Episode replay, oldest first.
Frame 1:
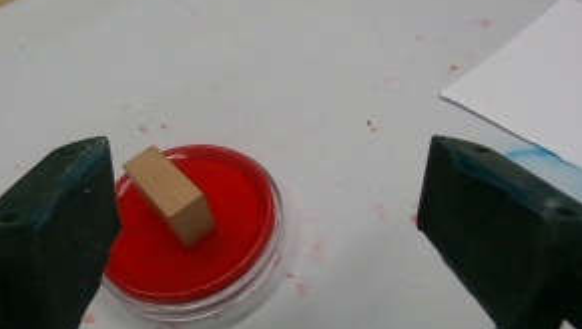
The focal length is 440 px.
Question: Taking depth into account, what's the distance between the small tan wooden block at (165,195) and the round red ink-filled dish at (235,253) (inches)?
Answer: 1.3 inches

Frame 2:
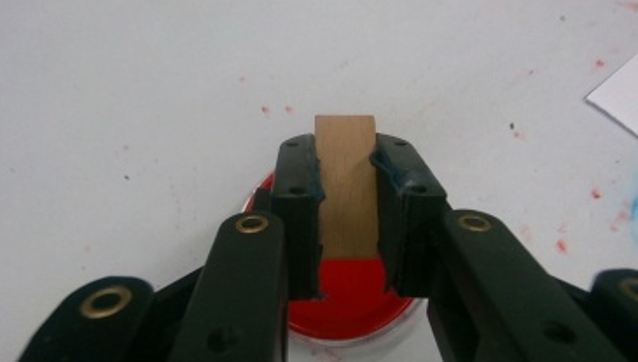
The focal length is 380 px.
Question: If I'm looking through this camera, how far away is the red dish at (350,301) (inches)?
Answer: 5.5 inches

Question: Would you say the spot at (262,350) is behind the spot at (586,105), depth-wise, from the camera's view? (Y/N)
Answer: N

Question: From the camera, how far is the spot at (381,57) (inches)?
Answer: 7.9 inches

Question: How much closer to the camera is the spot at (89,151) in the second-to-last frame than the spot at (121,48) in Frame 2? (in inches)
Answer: 4.7 inches

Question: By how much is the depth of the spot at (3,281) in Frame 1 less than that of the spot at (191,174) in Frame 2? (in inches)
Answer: 4.5 inches

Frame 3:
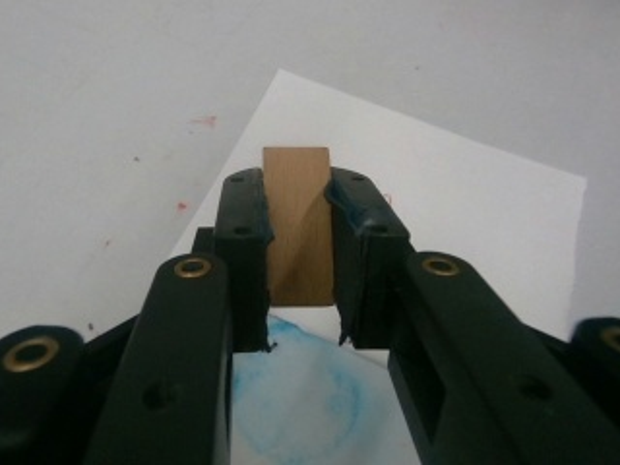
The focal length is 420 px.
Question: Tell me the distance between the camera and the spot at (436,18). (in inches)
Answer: 8.6 inches

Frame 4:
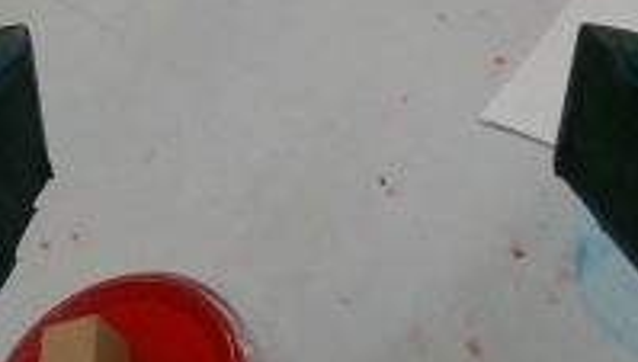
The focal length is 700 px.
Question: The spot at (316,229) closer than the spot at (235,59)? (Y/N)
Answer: Y

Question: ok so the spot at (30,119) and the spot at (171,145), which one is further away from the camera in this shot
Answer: the spot at (171,145)

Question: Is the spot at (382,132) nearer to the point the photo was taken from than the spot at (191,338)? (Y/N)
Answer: N

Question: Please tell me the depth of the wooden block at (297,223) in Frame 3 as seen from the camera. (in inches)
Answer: 4.2 inches

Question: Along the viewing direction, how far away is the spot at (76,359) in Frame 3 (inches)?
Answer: 2.3 inches

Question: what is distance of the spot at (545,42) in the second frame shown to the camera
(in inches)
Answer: 7.7 inches

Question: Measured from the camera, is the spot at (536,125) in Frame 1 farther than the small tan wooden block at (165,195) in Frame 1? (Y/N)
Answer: Y

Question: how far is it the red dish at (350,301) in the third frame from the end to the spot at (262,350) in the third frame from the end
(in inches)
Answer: 3.7 inches

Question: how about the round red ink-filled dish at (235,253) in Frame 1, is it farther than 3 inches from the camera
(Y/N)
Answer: Y

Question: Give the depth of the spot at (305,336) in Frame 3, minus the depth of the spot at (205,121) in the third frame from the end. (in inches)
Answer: -1.3 inches

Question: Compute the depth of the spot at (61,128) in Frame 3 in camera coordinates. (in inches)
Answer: 7.3 inches

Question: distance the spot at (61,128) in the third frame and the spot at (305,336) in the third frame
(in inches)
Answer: 5.7 inches

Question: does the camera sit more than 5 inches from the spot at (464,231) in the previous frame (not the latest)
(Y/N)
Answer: Y

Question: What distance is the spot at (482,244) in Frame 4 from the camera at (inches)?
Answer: 7.8 inches

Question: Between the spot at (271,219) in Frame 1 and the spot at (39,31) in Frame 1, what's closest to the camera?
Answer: the spot at (271,219) in Frame 1

